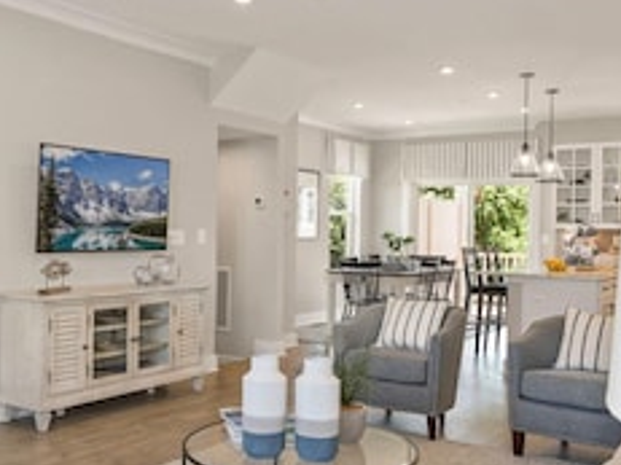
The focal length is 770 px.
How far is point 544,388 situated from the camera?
4.23 metres

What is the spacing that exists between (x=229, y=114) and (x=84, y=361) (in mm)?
2880

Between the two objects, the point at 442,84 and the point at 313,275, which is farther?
the point at 313,275

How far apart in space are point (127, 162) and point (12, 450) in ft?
7.66

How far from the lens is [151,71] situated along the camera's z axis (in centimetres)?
602

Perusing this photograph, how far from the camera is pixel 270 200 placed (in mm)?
7710

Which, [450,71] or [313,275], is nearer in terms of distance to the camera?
[450,71]

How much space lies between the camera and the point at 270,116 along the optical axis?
742 cm

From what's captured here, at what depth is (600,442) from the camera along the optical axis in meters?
4.05

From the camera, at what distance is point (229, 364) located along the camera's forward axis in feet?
23.9

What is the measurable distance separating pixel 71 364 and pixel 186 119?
2419mm

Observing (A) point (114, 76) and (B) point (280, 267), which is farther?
(B) point (280, 267)

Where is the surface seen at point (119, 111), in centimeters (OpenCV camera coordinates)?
(-146, -91, 573)

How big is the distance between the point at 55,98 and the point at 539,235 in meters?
7.08

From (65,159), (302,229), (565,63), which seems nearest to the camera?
(65,159)

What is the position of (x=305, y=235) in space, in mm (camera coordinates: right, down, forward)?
(-110, 40, 10177)

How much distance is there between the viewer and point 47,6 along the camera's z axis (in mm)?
5047

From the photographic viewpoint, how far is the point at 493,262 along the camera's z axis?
9.58 metres

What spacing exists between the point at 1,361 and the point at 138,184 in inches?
67.1

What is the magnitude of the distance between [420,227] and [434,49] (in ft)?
18.6

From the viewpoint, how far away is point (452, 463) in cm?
420

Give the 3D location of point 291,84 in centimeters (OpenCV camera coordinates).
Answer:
(-20, -137, 715)

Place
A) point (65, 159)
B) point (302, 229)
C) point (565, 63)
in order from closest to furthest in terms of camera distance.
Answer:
point (65, 159) < point (565, 63) < point (302, 229)
